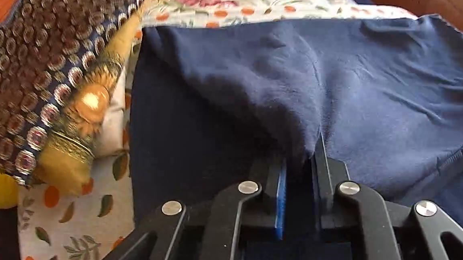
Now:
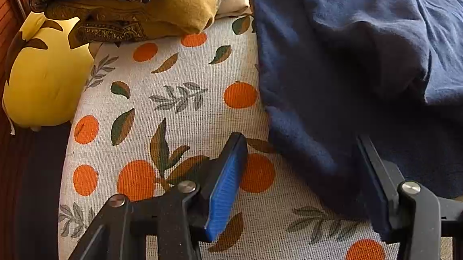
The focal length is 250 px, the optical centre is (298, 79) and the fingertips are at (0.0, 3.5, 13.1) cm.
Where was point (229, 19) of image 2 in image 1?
[109, 158]
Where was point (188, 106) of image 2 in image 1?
[91, 259]
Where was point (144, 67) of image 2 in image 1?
[53, 215]
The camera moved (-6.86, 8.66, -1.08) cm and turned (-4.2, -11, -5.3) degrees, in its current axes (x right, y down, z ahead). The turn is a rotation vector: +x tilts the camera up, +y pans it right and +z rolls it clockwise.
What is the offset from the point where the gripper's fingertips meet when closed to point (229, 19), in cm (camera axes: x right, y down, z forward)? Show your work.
Match in image 1: (109, 158)
Lens distortion: too large to triangulate
Estimated depth ≈ 19.2 cm
Right of the camera ≈ -5.6 cm
Down from the camera ≈ -4.9 cm
Offset = (right, down, depth) − fingertips = (-5.6, -4.9, 19.2) − (0.0, 3.5, 13.1) = (-5.6, -8.4, 6.1) cm
Would the fingertips close on that exact spot? no
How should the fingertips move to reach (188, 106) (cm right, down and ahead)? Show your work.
Match in image 1: (91, 259)
Lens distortion: too large to triangulate
Estimated depth ≈ 13.3 cm
Right of the camera ≈ -6.3 cm
Down from the camera ≈ 1.5 cm
Offset = (right, down, depth) − fingertips = (-6.3, 1.5, 13.3) − (0.0, 3.5, 13.1) = (-6.3, -2.0, 0.2) cm
Would the fingertips close on that exact spot? no
